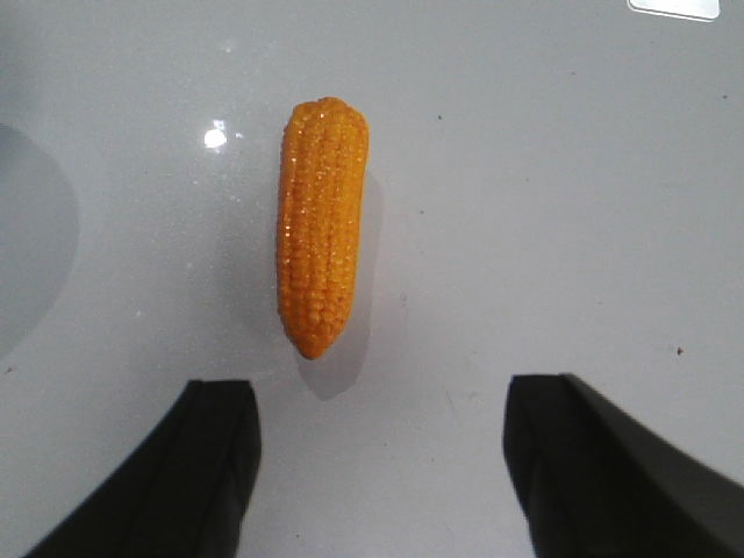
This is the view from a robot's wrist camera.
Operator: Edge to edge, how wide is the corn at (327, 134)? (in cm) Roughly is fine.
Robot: 4 centimetres
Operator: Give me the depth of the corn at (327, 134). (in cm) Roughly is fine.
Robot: 29 centimetres
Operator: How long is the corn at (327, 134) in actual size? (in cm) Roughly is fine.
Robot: 13 centimetres
